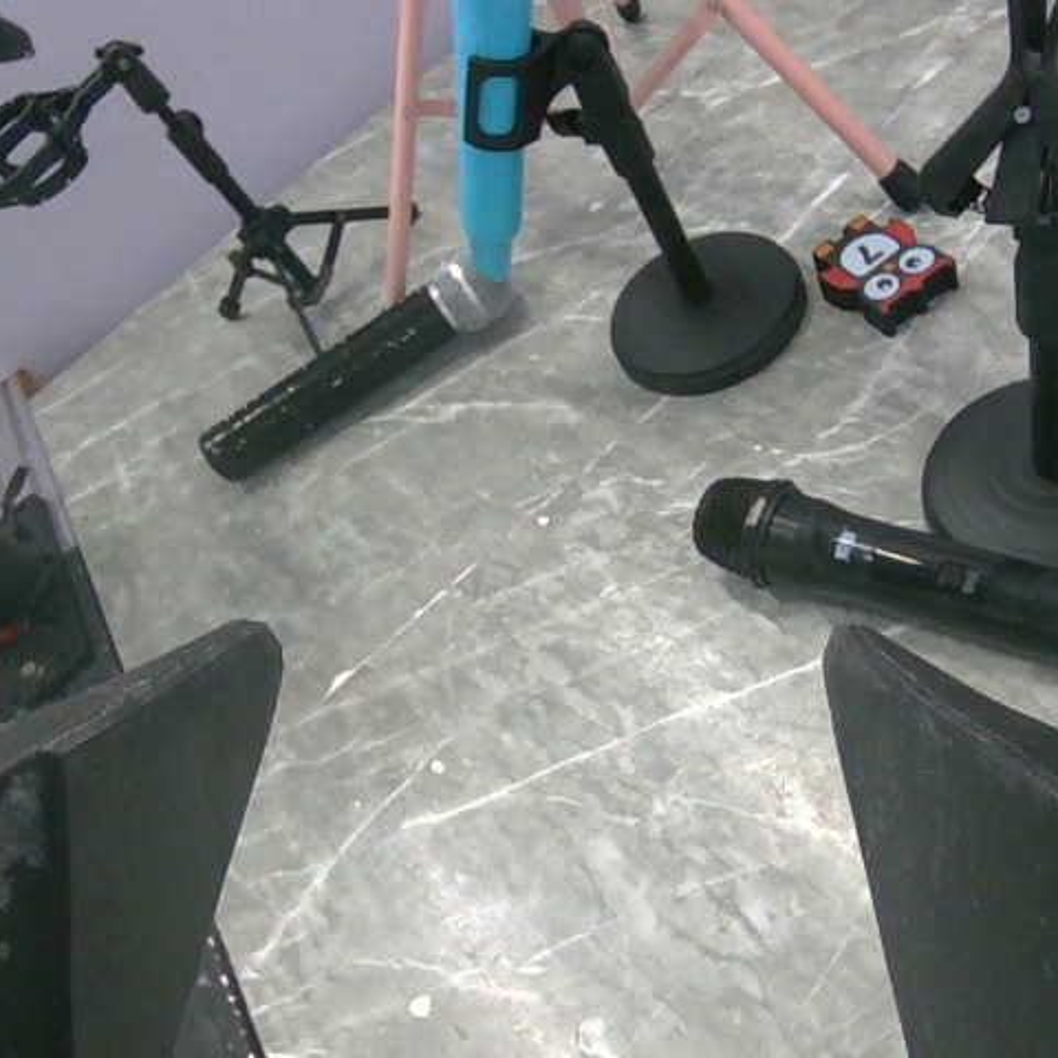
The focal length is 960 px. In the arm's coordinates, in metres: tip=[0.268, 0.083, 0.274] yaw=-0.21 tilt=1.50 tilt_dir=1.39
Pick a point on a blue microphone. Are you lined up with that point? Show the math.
Blue microphone: at (490, 230)
Spot straight below the gripper: (844, 967)
Gap right in the image ≈ -0.109 m
Gap up in the image ≈ 0.340 m
Image right, in the arm's axes = (cos(yaw), sin(yaw)) = (cos(-0.21), sin(-0.21)) = (0.978, -0.208)
Image up, in the arm's axes = (-sin(yaw), cos(yaw)) = (0.208, 0.978)
Move = gap right * image right + gap up * image up = -0.109 * (0.978, -0.208) + 0.340 * (0.208, 0.978) = (-0.036, 0.355) m
Target = tip + move = (0.268, 0.083) + (-0.036, 0.355) = (0.232, 0.438) m
Distance to move = sqrt((-0.036)^2 + 0.355^2) = 0.357 m
Lined up (within 0.02 m)? 0.357 >= 0.02, so no
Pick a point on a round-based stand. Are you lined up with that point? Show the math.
Round-based stand: at (691, 347)
Spot straight below the gripper: (844, 967)
Gap right in the image ≈ -0.033 m
Gap up in the image ≈ 0.318 m
Image right, in the arm's axes = (cos(yaw), sin(yaw)) = (cos(-0.21), sin(-0.21)) = (0.978, -0.208)
Image up, in the arm's axes = (-sin(yaw), cos(yaw)) = (0.208, 0.978)
Move = gap right * image right + gap up * image up = -0.033 * (0.978, -0.208) + 0.318 * (0.208, 0.978) = (0.034, 0.318) m
Target = tip + move = (0.268, 0.083) + (0.034, 0.318) = (0.302, 0.401) m
Distance to move = sqrt(0.034^2 + 0.318^2) = 0.320 m
Lined up (within 0.02 m)? 0.320 >= 0.02, so no
